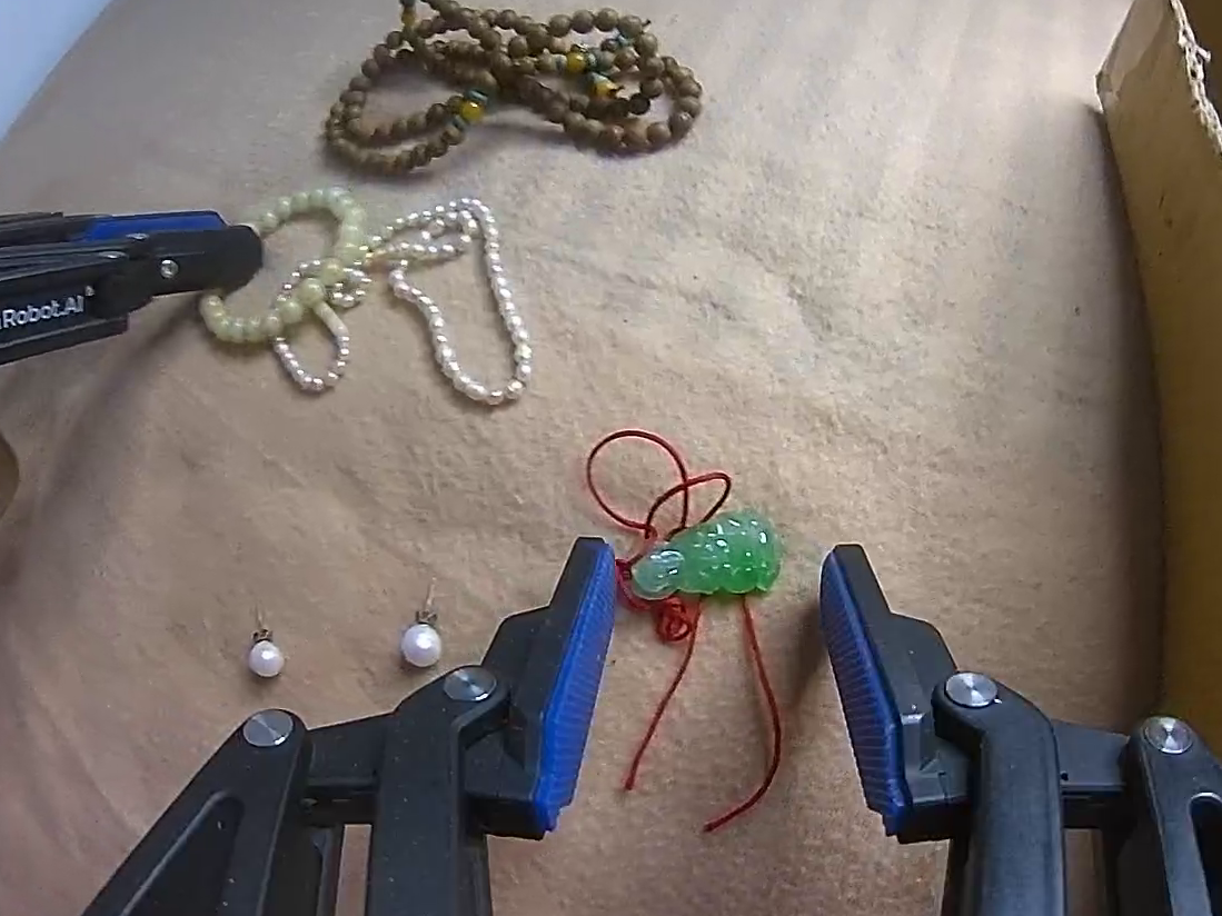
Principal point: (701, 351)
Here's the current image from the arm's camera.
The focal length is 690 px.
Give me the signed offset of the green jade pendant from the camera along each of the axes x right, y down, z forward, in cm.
0.4, 3.4, 13.0
